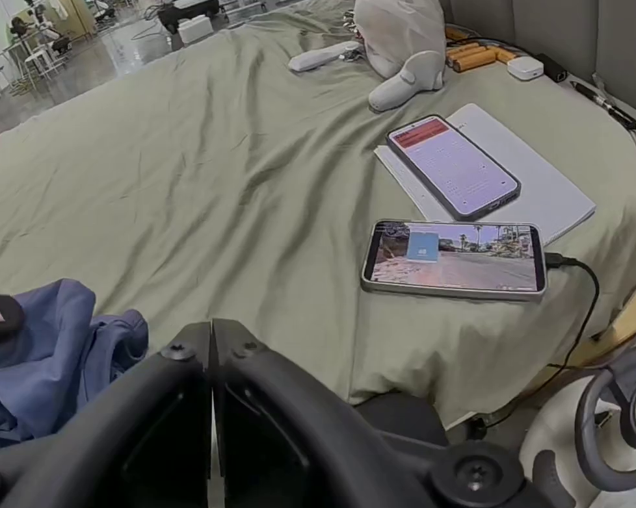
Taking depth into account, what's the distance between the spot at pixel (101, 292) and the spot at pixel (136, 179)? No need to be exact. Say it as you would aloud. two hundred fourteen millimetres
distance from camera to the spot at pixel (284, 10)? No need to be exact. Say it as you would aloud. nine hundred seventy-four millimetres
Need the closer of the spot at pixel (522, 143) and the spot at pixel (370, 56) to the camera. the spot at pixel (522, 143)
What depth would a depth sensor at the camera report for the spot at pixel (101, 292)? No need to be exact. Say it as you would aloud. three hundred fifty-one millimetres
